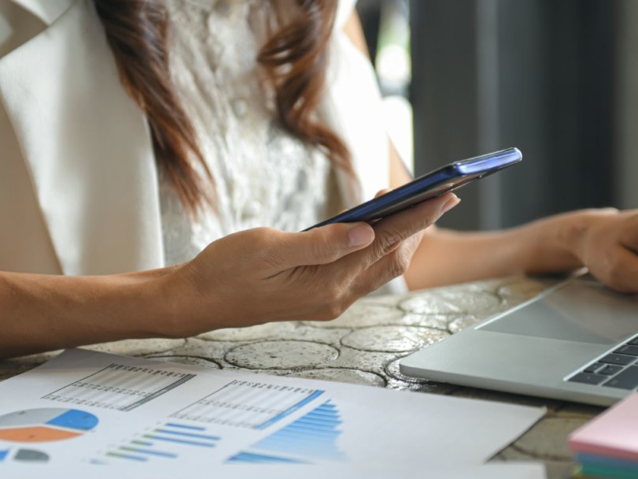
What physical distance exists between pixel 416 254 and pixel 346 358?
2.03 feet

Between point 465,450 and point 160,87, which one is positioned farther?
point 160,87

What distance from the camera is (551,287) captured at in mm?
1046

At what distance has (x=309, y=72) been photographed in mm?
1245

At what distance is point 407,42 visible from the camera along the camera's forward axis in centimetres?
255

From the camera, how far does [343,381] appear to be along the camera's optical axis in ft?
2.24

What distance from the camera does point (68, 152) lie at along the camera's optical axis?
108 cm

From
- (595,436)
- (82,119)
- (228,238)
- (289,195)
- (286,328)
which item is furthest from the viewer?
(289,195)

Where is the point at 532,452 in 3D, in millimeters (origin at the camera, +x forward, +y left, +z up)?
(529, -126, -126)

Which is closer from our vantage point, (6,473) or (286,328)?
(6,473)

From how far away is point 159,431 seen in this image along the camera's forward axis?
0.57m

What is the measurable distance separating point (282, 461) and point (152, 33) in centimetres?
73

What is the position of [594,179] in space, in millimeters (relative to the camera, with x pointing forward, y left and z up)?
(2642, -814, 178)

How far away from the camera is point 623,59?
2503mm

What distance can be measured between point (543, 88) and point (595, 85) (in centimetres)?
15

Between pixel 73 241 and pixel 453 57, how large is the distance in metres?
1.62

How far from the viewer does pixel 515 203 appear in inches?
104

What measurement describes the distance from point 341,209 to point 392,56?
1.32 metres

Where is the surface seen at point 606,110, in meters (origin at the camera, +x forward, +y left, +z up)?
(2.57, -0.83, 0.37)

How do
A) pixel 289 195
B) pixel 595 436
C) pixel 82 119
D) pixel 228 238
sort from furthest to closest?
1. pixel 289 195
2. pixel 82 119
3. pixel 228 238
4. pixel 595 436

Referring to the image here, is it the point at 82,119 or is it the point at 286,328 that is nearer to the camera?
the point at 286,328

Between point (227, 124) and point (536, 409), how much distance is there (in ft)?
2.40

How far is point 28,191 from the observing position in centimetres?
108
